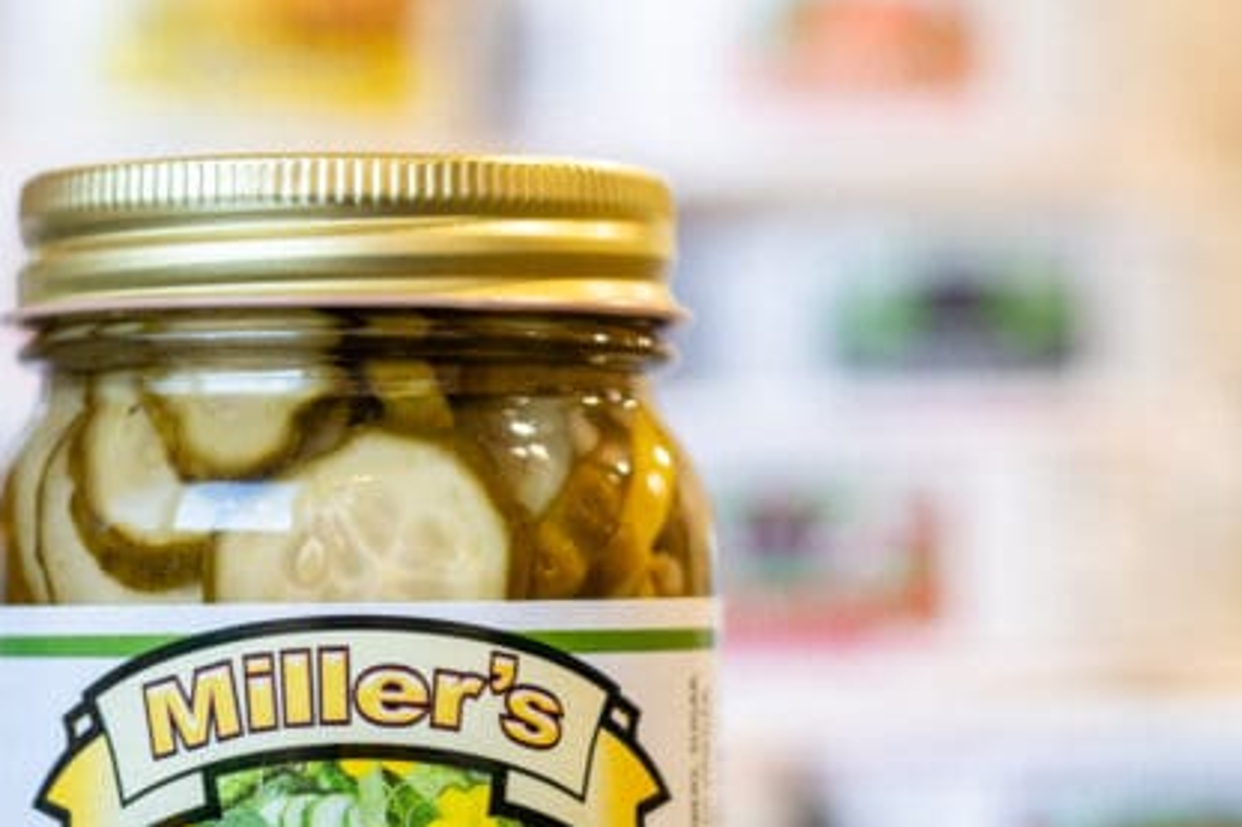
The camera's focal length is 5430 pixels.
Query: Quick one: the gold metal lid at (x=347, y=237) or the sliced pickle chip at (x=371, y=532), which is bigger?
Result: gold metal lid
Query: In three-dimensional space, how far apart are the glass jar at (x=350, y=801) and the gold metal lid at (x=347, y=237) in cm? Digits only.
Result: 6.1
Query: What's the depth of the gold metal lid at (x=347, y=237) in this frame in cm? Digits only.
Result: 58.3
